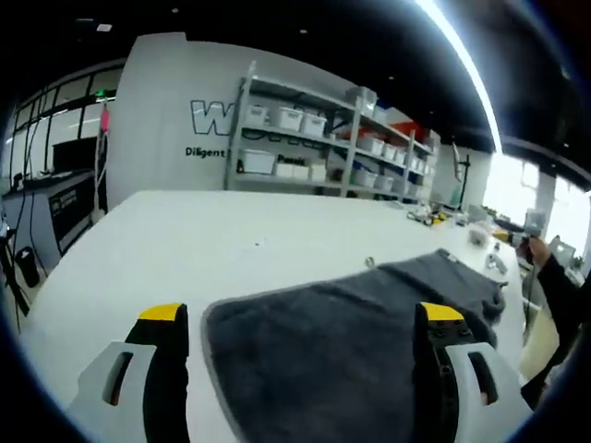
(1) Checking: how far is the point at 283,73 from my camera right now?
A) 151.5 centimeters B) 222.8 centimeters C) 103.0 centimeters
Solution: B)
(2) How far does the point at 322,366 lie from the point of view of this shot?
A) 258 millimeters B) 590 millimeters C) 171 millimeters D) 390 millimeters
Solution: C)
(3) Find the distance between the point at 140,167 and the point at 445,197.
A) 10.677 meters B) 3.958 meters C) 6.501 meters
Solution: C)
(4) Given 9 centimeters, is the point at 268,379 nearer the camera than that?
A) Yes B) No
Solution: B)
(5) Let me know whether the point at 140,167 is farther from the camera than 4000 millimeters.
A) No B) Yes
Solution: A)
